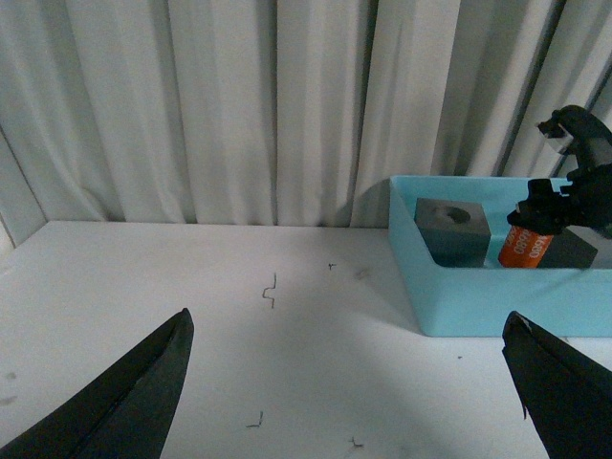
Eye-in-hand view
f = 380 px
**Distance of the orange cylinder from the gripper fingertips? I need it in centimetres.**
About 42.5 cm.

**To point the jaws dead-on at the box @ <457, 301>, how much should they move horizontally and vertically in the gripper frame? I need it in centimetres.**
15.0 cm right, then 19.0 cm down.

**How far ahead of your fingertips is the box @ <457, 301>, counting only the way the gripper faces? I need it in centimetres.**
About 23.2 cm.

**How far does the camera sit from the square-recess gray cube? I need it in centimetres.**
About 47.6 cm.

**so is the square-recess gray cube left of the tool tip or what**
No.

